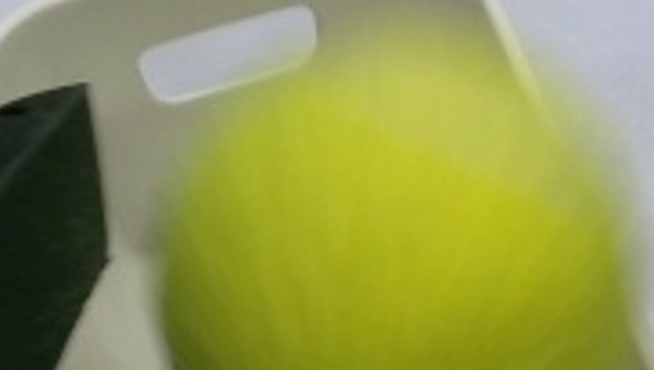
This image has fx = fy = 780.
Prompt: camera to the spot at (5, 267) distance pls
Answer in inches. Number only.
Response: 3.0

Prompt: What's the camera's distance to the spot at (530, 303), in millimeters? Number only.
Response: 78

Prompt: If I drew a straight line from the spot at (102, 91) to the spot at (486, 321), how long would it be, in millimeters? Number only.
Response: 126

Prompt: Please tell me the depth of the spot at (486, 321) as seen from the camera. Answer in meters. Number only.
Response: 0.077

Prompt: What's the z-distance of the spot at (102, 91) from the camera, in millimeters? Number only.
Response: 179

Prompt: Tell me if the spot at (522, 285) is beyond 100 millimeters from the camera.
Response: No

